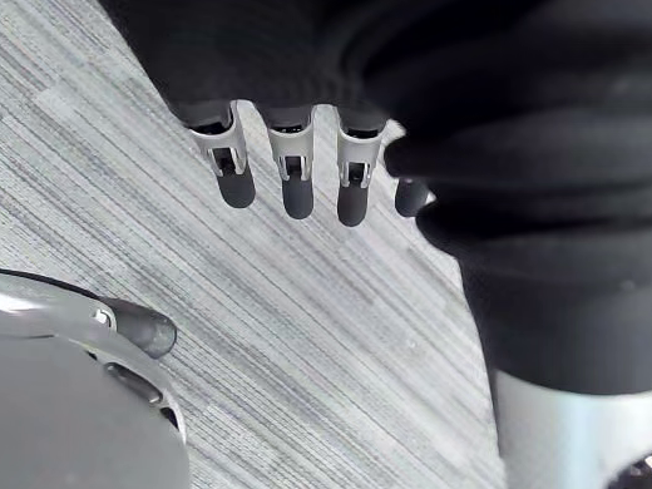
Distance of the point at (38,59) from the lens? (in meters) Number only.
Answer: 0.54
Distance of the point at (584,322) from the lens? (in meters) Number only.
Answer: 0.06
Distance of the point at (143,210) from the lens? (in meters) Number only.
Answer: 0.57
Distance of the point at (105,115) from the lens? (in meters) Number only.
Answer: 0.56
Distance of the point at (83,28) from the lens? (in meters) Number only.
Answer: 0.56
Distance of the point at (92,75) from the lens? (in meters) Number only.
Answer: 0.56
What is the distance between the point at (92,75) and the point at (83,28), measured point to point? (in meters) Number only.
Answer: 0.07
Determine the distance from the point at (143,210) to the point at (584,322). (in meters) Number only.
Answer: 0.59
